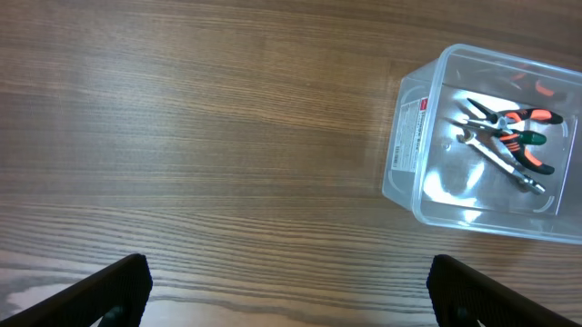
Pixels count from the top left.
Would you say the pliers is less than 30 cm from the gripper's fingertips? no
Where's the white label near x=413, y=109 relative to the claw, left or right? right
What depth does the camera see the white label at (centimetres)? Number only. 33.9
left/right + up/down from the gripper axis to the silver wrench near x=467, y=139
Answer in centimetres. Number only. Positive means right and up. (+24.5, -7.6)
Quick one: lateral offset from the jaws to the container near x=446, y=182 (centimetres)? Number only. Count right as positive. +21.5
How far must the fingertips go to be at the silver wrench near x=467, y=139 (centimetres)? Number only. 40.4
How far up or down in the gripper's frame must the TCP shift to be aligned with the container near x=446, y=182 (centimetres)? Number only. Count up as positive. -12.9
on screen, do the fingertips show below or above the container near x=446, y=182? below
